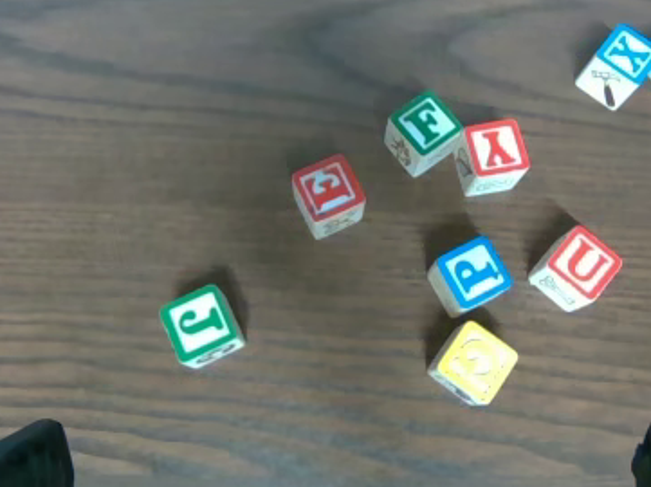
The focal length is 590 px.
A gripper heading camera-left to come level with the green cube near (x=197, y=318) halts here. Which error is this, overshot or stopped short? stopped short
If a divider is placed between the green cube near (x=197, y=318) and the yellow-faced wooden cube near (x=475, y=363), on which side of it in the image does the yellow-faced wooden cube near (x=475, y=363) end up, right or left? right
